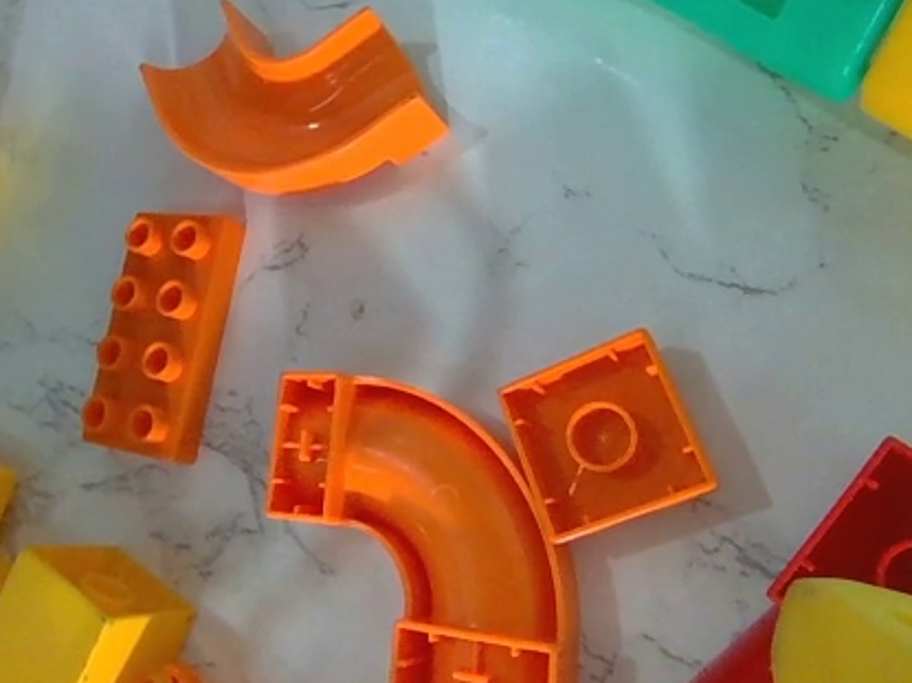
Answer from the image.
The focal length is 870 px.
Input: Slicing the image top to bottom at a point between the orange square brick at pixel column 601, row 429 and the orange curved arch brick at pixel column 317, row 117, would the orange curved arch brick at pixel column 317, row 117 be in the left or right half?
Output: left
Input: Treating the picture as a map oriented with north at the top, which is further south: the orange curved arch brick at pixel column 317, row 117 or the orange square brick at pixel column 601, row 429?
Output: the orange square brick
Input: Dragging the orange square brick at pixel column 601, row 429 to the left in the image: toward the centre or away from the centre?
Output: toward the centre
